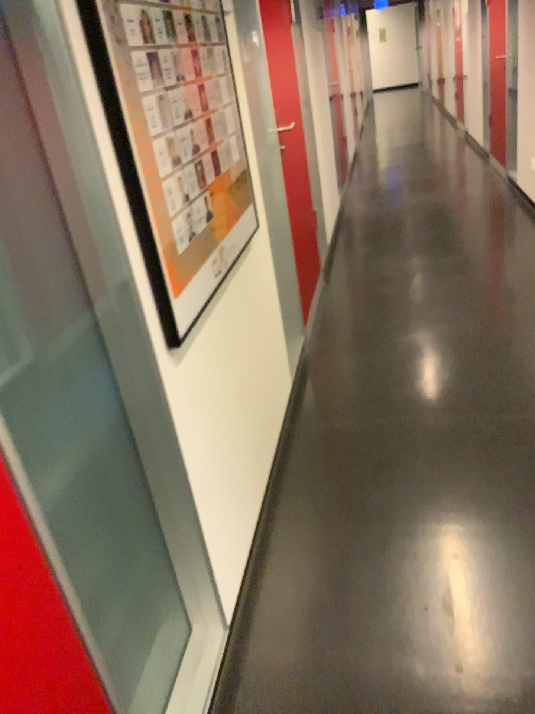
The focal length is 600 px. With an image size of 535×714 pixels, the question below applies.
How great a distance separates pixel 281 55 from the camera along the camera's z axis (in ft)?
9.29

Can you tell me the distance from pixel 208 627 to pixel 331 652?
0.31 m

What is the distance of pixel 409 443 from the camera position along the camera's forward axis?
7.29 feet

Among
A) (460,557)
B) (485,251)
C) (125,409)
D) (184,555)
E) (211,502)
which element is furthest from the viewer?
(485,251)

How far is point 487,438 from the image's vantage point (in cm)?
218

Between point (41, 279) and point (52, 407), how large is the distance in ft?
0.70

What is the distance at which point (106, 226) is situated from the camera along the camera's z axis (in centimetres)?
107

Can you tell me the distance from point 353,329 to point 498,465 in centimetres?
131

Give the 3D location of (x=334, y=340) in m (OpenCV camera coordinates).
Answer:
(0.35, -0.05, 3.11)

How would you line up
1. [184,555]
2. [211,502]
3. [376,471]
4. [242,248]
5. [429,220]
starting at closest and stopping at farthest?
[184,555] < [211,502] < [242,248] < [376,471] < [429,220]

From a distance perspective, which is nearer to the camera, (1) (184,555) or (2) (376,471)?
(1) (184,555)

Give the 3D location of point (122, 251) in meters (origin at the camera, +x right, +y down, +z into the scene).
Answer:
(-0.26, -0.18, 1.09)

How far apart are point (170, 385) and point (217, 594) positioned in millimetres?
610

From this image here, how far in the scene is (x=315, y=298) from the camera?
11.7ft

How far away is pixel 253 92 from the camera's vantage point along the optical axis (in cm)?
212

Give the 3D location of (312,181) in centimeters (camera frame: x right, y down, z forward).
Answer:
(31, -113, 405)

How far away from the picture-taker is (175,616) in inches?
56.8

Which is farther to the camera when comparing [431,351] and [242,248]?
[431,351]

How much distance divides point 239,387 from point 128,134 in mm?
892

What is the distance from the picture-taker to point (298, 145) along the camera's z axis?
123 inches

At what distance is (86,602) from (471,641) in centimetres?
100

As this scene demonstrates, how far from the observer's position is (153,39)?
1202 millimetres

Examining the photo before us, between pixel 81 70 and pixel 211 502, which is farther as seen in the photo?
pixel 211 502
